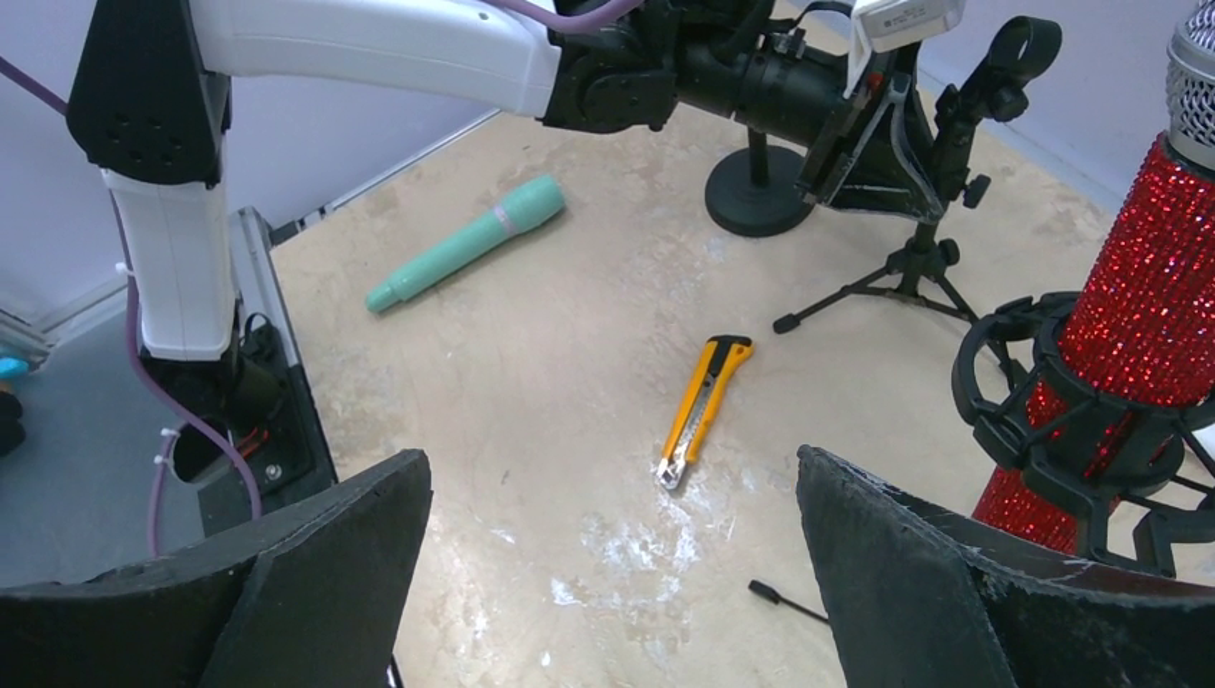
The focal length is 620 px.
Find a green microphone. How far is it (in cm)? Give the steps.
Pixel: (466, 242)
Edge pixels: (371, 312), (559, 186)
Size in the image = √((559 − 371)² + (312 − 186)²) = 226 px
Real size ≈ 23.6 cm
Distance = focal length × real size / size in the image = 620 × 23.6 / 226 = 64.7 cm
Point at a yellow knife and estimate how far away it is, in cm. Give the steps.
Pixel: (702, 407)
Edge pixels: (659, 482), (735, 336)
Size in the image = √((735 − 659)² + (482 − 336)²) = 165 px
Real size ≈ 14.0 cm
Distance = focal length × real size / size in the image = 620 × 14.0 / 165 = 52.6 cm
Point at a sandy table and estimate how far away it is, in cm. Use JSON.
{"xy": [500, 416], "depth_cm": 56.9}
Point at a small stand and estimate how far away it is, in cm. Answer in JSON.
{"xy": [923, 260], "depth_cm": 47.0}
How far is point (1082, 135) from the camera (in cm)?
55.3
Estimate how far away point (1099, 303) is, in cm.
17.7
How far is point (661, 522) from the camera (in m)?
0.491
